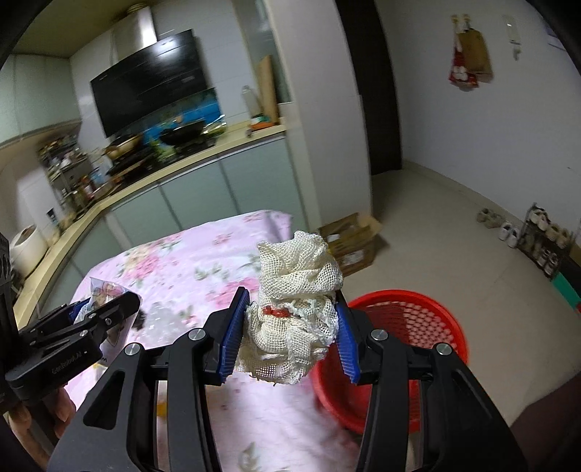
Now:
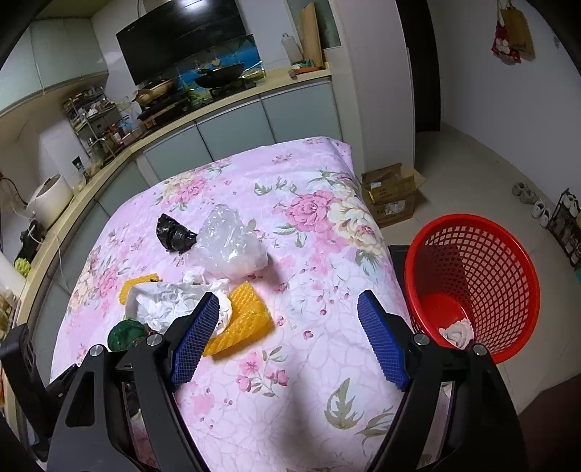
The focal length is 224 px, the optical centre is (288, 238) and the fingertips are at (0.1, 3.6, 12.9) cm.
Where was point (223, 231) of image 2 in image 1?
[159, 326]
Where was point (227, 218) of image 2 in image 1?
[162, 315]
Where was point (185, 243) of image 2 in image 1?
[139, 323]
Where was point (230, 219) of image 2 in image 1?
[164, 316]
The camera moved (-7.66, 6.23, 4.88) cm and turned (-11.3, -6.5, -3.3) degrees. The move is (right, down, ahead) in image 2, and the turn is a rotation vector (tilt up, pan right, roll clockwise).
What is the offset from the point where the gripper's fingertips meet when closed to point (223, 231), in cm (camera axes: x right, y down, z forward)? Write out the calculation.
Same point in image 1: (159, 326)
Lens distortion: too large to triangulate
Depth by eye ~ 22.9 cm
Right of the camera ~ -6.9 cm
Down from the camera ~ -0.7 cm
From the fingertips = (right, down, depth) - fingertips = (-6.9, -0.7, 22.9) - (0.1, 3.6, 12.9) = (-7.0, -4.3, 10.0) cm
Between the fingers? no
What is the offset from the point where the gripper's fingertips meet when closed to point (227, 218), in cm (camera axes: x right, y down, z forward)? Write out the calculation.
Same point in image 1: (162, 315)
Lens distortion: too large to triangulate
Depth by eye ~ 23.0 cm
Right of the camera = (x - centre x) * depth / focal length = (227 - 288) * 23.0 / 224 = -6.3 cm
Down from the camera = (y - centre y) * depth / focal length = (218 - 238) * 23.0 / 224 = -2.1 cm
From the fingertips = (right, down, depth) - fingertips = (-6.3, -2.1, 23.0) - (0.1, 3.6, 12.9) = (-6.4, -5.7, 10.1) cm
Between the fingers? no
